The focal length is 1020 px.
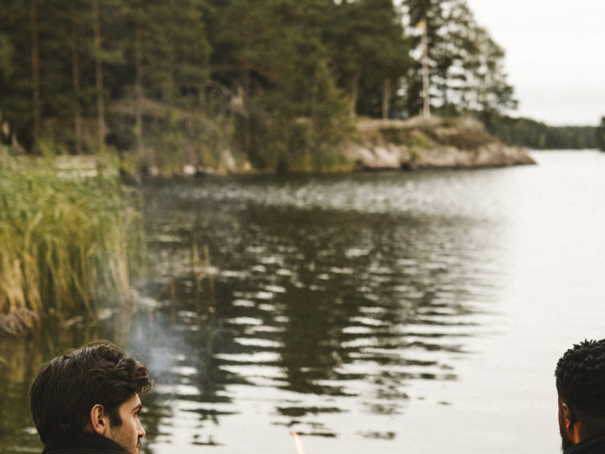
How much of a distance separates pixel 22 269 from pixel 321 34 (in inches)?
2563

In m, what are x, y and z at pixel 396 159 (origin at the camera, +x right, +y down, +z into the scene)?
(7.28, -5.21, 79.22)

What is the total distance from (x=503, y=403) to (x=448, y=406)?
0.69 meters

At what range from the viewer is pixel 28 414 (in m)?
11.5

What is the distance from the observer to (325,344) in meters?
16.0

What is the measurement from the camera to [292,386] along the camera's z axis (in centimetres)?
1306

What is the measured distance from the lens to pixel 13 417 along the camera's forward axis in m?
11.2

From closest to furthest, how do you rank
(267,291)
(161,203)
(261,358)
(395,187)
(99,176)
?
(261,358)
(99,176)
(267,291)
(161,203)
(395,187)

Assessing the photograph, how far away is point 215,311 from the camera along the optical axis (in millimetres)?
18671

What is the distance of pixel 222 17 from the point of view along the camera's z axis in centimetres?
7265

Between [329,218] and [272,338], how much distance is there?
69.9 feet

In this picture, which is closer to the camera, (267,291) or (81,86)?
(267,291)

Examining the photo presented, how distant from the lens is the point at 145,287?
67.4ft

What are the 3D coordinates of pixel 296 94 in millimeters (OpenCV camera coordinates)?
(-217, -8782, 69628)

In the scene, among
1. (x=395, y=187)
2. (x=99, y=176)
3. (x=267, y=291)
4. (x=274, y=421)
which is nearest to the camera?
(x=274, y=421)

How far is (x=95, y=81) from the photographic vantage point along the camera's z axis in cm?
6112

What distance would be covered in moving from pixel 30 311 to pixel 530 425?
274 inches

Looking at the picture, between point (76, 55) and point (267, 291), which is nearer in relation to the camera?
point (267, 291)

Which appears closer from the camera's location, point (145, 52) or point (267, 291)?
point (267, 291)

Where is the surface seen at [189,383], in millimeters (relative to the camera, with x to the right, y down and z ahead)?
(-1402, 1985, 13129)

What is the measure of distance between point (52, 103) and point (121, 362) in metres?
56.5

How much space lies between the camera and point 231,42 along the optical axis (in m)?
73.1

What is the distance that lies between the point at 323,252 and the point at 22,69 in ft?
107
